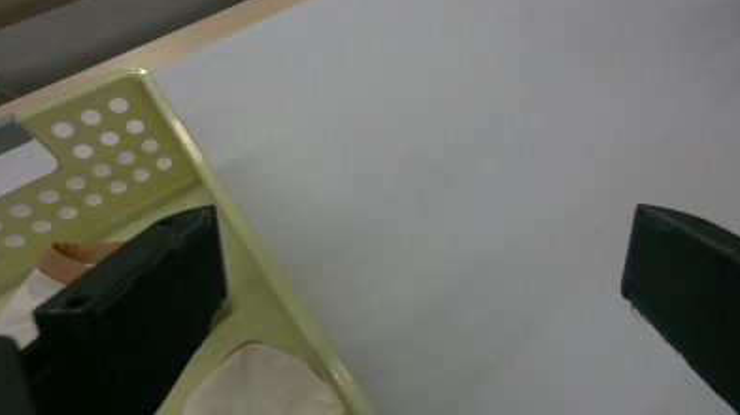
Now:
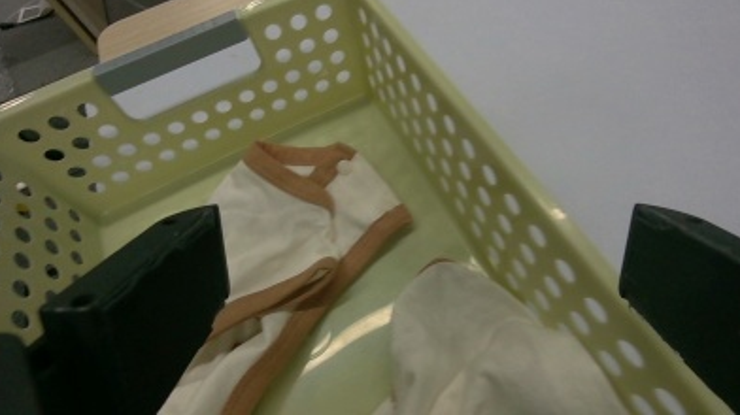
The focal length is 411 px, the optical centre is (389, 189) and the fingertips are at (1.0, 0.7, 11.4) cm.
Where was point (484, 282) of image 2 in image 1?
[288, 360]
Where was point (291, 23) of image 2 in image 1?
[83, 119]
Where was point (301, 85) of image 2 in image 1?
[114, 178]
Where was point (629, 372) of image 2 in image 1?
out of view
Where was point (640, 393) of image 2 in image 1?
out of view
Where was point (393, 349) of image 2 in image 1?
out of view
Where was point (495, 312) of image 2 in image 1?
[301, 391]
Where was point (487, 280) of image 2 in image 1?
[291, 358]
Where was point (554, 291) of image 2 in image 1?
[338, 379]
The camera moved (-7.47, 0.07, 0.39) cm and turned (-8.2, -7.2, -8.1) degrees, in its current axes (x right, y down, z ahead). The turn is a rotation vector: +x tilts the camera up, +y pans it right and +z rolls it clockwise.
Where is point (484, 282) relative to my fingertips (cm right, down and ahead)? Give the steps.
In image 1: (288, 360)
Lens distortion: small
With the camera's turn undone = (288, 360) rotated by (8.2, 7.2, 8.1) degrees = (327, 280)
Shift in x = 327 - 484 = -157 px
Pixels from centre = 327 - 389 = -62 px
Depth = (focal length × move right - pixels from centre × move ahead) / shift = (411 × (-7.47) - (-62) × 0.39) / (-157) = (-3070.17 - (-24.18)) / (-157) = -3045.99 / (-157) = 19.4 cm
Right of the camera = (x - centre x) × depth / focal length = (484 - 389) × 19.4 / 411 = 4.5 cm
Down from the camera = (y - centre y) × depth / focal length = (282 - 189) × 19.4 / 411 = 4.4 cm
From the fingertips = (right, down, depth) - fingertips = (4.5, 4.4, 19.4) - (1.0, 0.7, 11.4) = (3.5, 3.7, 8.0) cm
Between the fingers? no
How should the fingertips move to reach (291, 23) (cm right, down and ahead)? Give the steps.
In image 1: (83, 119)
Lens distortion: small
With the camera's turn undone = (83, 119) rotated by (8.2, 7.2, 8.1) degrees = (162, 27)
Shift in x = 162 - 291 = -129 px
Pixels from centre = 162 - 389 = -227 px
Depth = (focal length × move right - pixels from centre × move ahead) / shift = (411 × (-7.47) - (-227) × 0.39) / (-129) = (-3070.17 - (-88.53)) / (-129) = -2981.64 / (-129) = 23.1 cm
Right of the camera = (x - centre x) × depth / focal length = (291 - 389) × 23.1 / 411 = -5.5 cm
Down from the camera = (y - centre y) × depth / focal length = (23 - 189) × 23.1 / 411 = -9.3 cm
From the fingertips = (right, down, depth) - fingertips = (-5.5, -9.3, 23.1) - (1.0, 0.7, 11.4) = (-6.5, -10.0, 11.7) cm
Between the fingers? no
